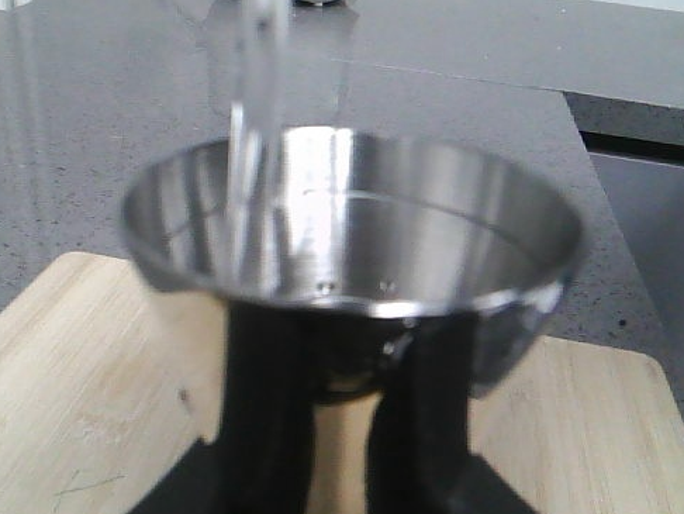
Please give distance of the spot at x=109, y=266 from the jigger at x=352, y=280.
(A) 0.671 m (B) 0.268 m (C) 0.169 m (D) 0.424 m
(C)
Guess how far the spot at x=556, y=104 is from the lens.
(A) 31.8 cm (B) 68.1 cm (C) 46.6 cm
(B)
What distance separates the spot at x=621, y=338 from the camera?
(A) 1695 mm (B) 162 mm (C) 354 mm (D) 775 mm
(C)
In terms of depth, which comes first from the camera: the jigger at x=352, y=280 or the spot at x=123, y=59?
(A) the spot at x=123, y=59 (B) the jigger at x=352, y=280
(B)
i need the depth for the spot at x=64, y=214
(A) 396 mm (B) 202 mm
(A)
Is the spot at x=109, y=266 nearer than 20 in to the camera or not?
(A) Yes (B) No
(A)
